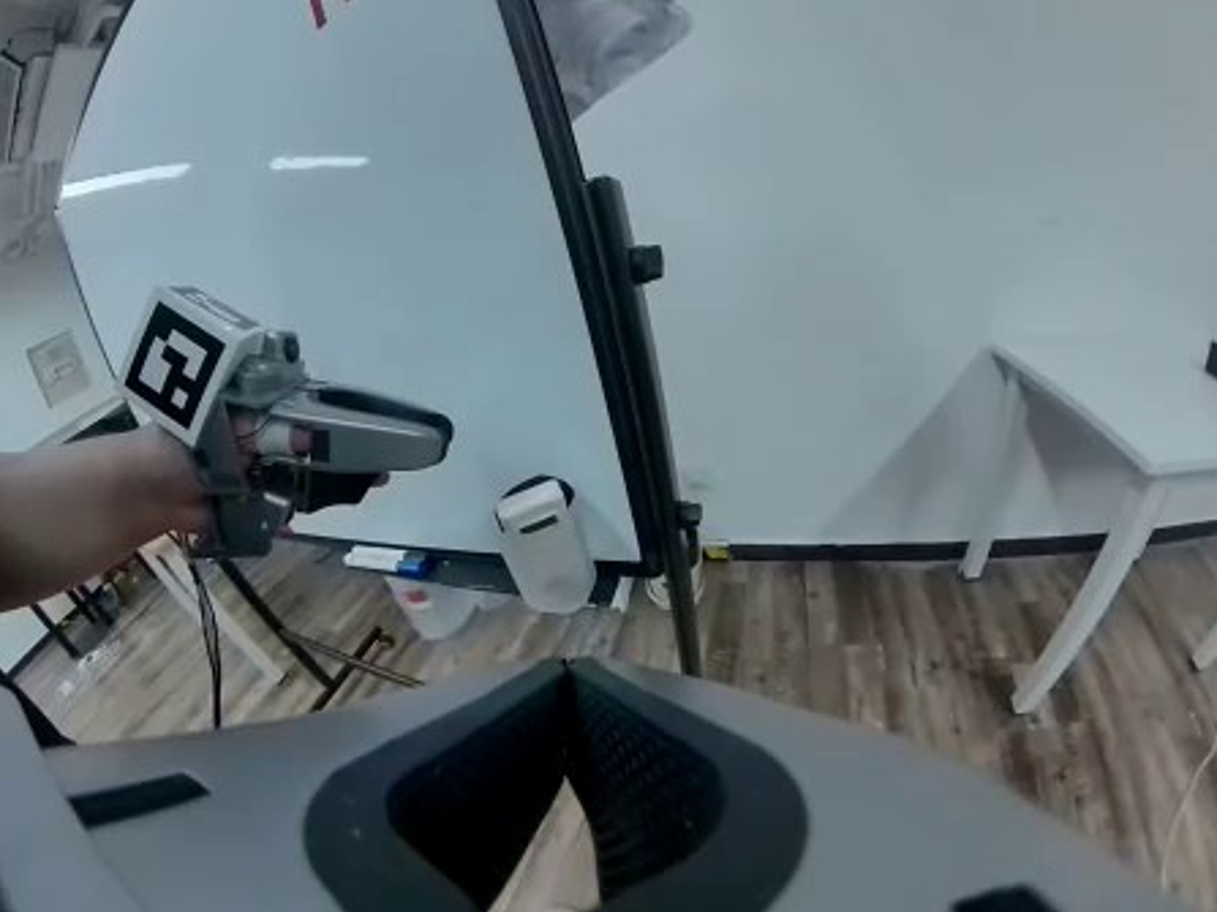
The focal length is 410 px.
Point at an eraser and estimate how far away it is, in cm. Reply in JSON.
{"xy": [534, 505], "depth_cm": 32.1}
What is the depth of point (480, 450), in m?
0.375
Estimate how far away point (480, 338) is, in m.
0.315
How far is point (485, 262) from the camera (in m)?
0.281
